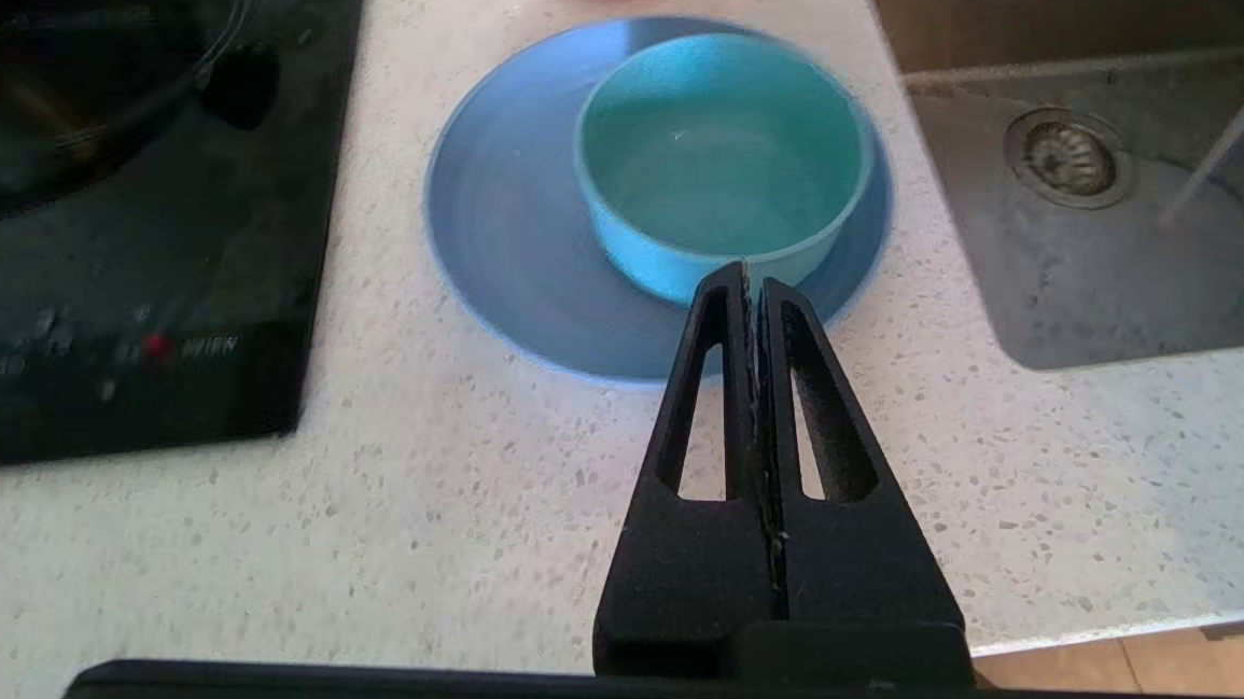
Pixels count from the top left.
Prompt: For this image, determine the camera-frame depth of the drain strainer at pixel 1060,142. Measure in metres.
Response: roughly 0.645 metres

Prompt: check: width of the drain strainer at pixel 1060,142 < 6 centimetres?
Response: no

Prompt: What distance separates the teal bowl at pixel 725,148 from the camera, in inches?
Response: roughly 12.9 inches

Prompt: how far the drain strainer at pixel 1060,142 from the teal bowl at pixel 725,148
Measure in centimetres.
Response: roughly 46.8 centimetres

